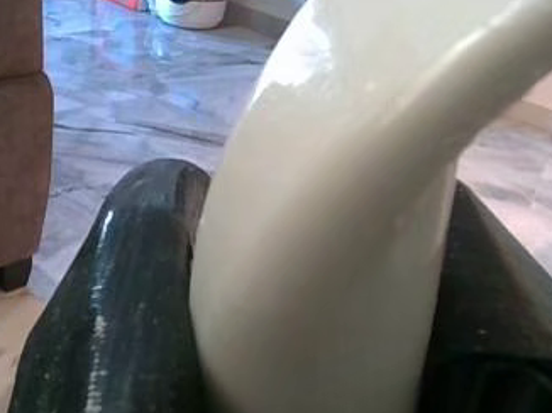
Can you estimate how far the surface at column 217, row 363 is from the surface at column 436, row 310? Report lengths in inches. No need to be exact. 1 inch
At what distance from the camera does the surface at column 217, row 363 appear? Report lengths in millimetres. 58 millimetres
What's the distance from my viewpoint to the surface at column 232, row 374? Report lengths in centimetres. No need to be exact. 6 centimetres
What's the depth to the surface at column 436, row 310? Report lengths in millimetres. 67 millimetres
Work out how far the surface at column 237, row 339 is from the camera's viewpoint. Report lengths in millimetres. 57 millimetres
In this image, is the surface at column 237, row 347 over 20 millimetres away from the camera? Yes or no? Yes
